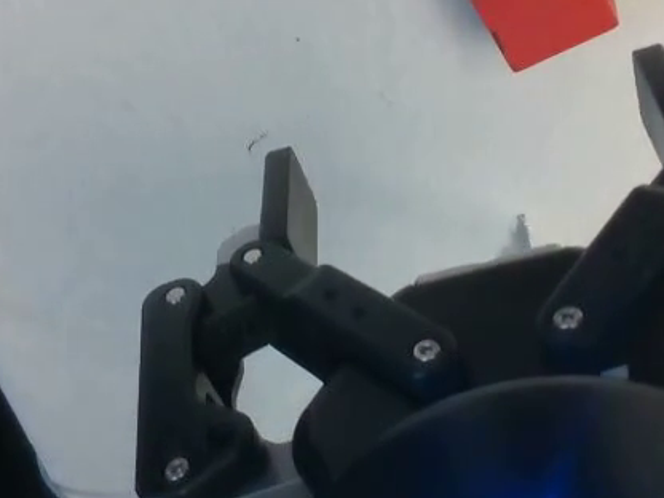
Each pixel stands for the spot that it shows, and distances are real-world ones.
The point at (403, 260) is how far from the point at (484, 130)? 0.108 m
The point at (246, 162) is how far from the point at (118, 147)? 0.072 m
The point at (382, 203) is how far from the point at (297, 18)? 0.125 m
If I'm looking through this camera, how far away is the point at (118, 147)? 0.549 m
